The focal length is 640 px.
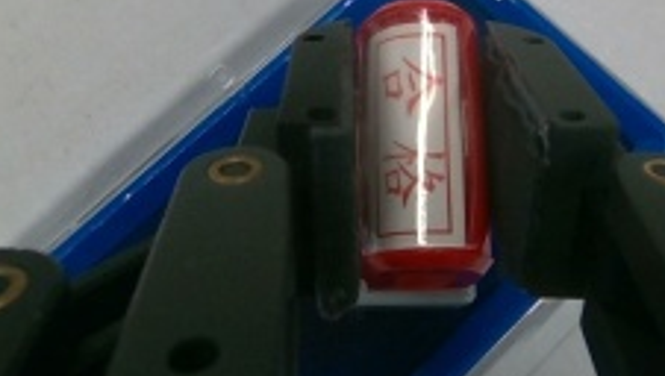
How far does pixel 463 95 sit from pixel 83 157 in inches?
4.33

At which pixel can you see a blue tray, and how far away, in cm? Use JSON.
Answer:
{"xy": [637, 121], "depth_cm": 14.2}

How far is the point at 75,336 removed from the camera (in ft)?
0.23

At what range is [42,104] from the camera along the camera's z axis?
175 millimetres

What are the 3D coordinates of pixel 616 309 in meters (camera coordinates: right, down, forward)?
(0.035, 0.015, 0.078)

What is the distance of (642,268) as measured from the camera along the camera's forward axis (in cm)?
6.8

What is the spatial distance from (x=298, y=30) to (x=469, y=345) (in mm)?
92

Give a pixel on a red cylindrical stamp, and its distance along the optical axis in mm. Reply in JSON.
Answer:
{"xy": [422, 145], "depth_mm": 101}

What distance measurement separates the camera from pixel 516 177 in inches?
3.58

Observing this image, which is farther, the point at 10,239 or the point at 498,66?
the point at 10,239

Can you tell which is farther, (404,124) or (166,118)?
(166,118)

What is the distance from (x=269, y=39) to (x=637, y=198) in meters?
0.12

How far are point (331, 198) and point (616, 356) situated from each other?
4.1 centimetres

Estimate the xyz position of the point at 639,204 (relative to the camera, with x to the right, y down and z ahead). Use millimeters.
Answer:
(35, 2, 71)

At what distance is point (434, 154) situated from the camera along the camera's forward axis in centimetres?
10.1

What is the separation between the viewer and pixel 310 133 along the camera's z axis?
3.29 inches

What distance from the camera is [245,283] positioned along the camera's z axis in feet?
0.21

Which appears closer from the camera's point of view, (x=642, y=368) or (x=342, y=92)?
(x=642, y=368)

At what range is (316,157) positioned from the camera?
0.274 ft
